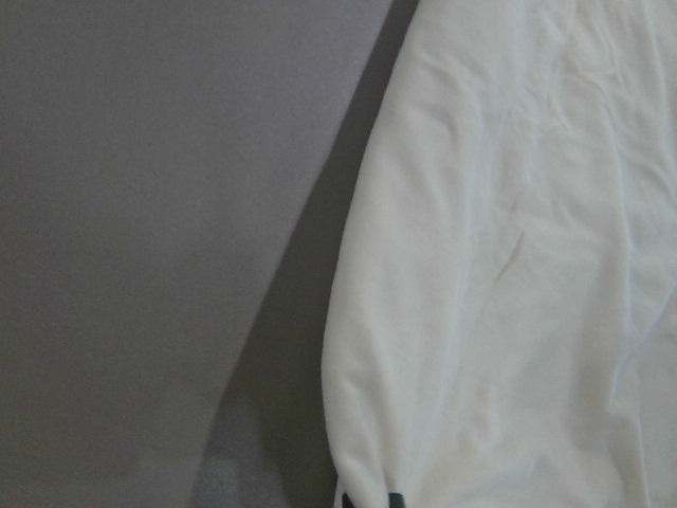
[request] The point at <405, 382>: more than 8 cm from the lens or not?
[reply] Yep
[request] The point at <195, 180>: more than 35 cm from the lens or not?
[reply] Nope
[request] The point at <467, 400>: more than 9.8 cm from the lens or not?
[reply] Yep
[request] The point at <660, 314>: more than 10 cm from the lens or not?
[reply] Yep
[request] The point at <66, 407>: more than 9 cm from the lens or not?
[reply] Yep
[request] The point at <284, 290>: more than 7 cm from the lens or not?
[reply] Yep
